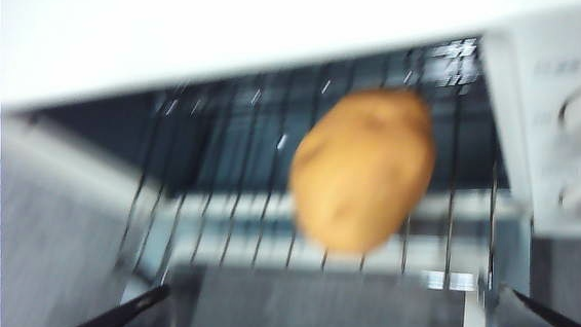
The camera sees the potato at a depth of 19.5 cm.
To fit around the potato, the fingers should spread 8.3 cm.
